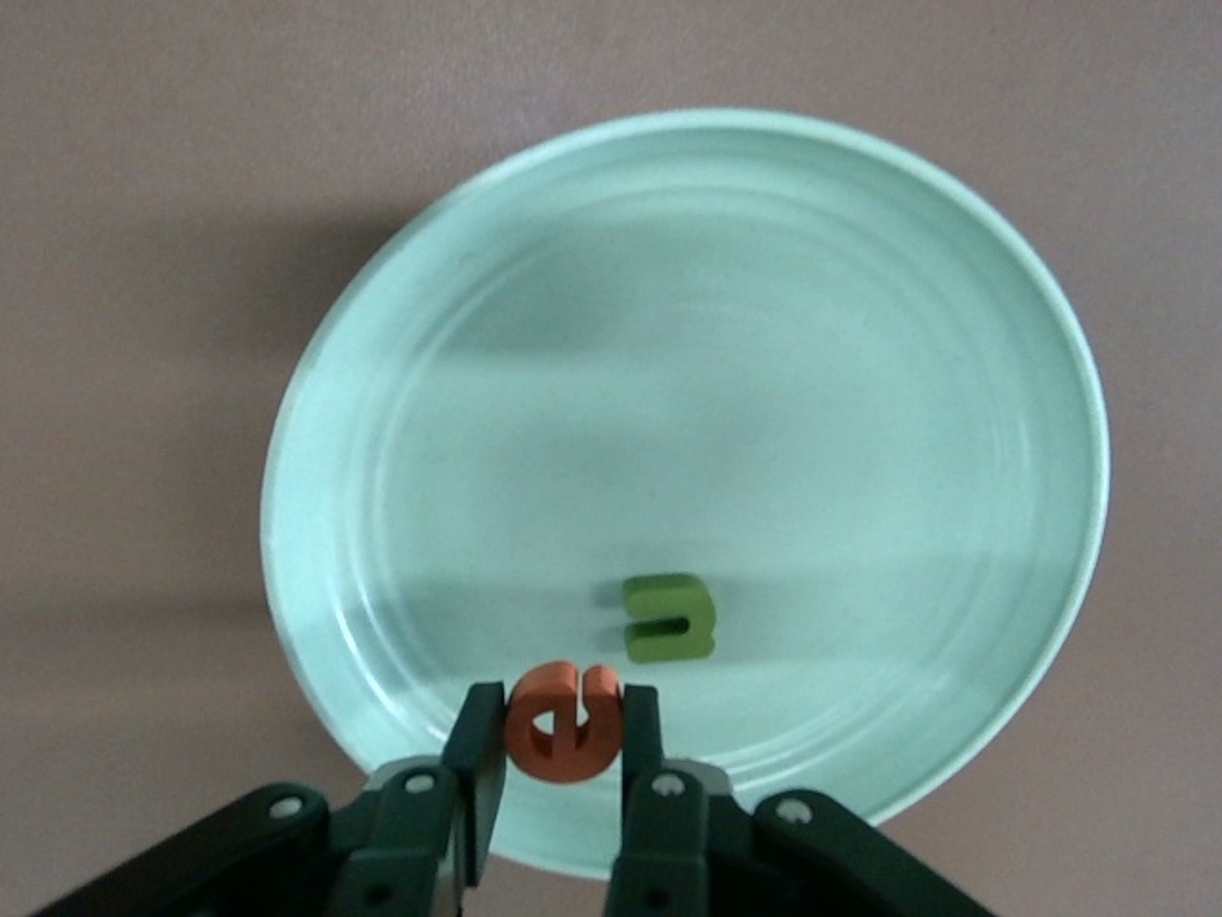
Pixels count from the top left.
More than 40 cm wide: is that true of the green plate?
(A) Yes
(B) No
B
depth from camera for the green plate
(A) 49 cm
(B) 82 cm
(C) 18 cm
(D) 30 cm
C
